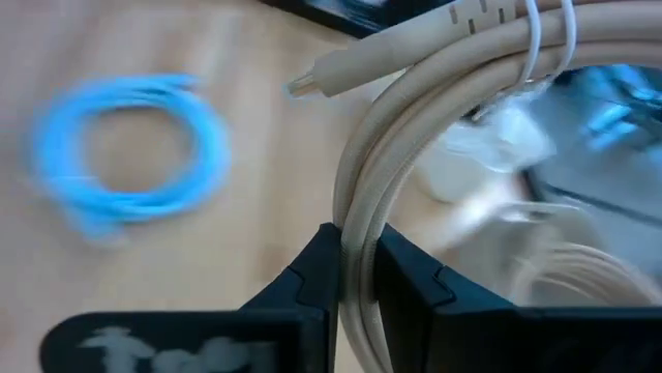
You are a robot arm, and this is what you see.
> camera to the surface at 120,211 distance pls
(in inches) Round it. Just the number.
10
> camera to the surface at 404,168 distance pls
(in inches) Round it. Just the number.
4
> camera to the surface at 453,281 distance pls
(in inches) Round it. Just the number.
3
